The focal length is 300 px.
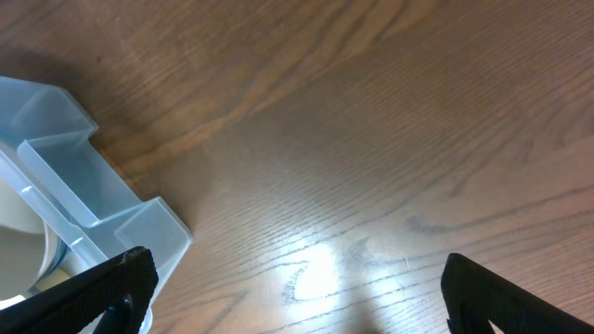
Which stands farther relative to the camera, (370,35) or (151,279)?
(370,35)

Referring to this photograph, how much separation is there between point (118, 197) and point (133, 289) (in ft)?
0.89

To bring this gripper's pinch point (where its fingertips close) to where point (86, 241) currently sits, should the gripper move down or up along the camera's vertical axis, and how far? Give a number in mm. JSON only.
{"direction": "down", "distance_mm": 26}

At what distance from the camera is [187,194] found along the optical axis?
0.34 meters

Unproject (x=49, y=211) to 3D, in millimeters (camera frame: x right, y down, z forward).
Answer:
(-185, 34, 225)

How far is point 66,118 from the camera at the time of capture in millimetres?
308

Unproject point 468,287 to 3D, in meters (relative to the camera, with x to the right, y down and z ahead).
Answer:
(0.046, 0.032, 0.079)

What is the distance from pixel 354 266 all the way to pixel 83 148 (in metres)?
0.32

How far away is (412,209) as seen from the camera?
1.063 ft

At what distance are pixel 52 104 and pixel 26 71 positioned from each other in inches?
2.93

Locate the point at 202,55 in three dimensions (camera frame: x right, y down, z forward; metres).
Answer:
(-0.095, -0.115, 0.312)

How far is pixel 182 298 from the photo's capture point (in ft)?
1.23

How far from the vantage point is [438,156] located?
31.0 centimetres

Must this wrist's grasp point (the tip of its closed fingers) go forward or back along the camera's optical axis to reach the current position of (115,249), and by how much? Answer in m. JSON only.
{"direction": "forward", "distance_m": 0.160}

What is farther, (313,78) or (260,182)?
(260,182)

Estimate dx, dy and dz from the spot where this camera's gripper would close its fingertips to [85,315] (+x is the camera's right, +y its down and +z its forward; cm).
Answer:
(-4.9, 0.0, -2.5)

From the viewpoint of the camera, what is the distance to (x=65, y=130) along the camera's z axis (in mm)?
296

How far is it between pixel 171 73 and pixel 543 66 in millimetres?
370

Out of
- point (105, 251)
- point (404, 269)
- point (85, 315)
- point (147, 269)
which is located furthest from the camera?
point (404, 269)

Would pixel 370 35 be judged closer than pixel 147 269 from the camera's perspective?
No

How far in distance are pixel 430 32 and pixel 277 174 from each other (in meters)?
0.21

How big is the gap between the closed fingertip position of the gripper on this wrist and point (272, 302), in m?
0.30

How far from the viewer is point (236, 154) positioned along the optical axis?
330 mm

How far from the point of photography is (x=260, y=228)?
13.59 inches

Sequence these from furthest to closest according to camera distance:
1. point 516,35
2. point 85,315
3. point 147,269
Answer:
1. point 516,35
2. point 147,269
3. point 85,315

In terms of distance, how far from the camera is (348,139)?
0.32m

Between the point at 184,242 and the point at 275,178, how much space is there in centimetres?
12.8
